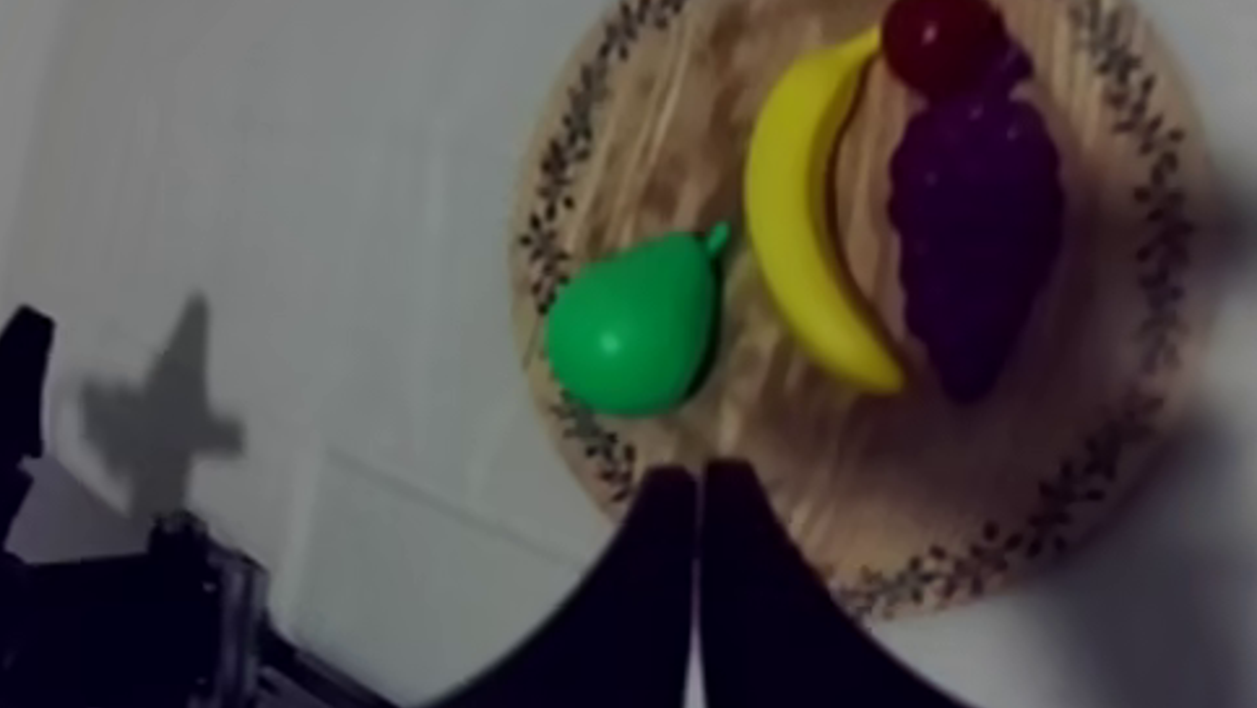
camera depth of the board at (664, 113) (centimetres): 45.7
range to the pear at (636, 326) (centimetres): 39.2
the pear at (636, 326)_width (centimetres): 6.9
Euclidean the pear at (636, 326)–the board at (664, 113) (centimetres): 11.4
